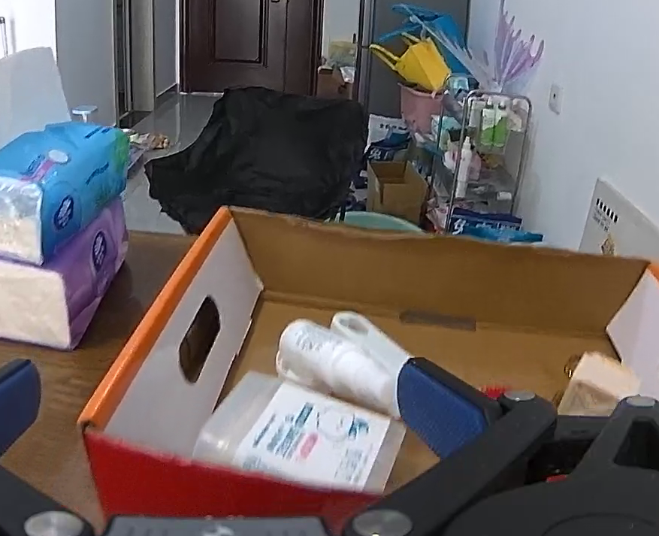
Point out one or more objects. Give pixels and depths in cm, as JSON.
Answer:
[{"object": "box stand stacked tissue packs", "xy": [28, 243], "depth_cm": 29.4}, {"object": "flat white packet", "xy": [299, 434], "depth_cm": 23.8}, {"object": "open cardboard box", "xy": [149, 378], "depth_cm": 23.9}]

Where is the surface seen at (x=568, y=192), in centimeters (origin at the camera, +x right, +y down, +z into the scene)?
(71.5, -20.7, 155.0)

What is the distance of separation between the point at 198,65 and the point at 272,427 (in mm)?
4547

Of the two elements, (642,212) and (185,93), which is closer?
(642,212)

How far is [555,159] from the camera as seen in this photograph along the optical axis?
1.653 m

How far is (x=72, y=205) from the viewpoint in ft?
1.037

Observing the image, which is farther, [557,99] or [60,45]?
[60,45]

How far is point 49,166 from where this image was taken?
30.5cm

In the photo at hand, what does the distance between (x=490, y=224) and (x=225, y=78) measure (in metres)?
3.201

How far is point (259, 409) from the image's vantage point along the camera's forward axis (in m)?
0.249

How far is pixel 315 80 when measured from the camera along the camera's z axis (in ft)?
14.283

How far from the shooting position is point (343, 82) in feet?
12.529

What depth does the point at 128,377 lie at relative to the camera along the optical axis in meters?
0.220

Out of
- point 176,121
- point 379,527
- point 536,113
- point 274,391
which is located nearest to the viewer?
point 379,527

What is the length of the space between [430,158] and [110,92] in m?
1.980

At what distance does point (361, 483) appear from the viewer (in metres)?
0.220

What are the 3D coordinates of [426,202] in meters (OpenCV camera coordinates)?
(0.381, -0.248, 2.162)

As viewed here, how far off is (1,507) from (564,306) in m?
0.404
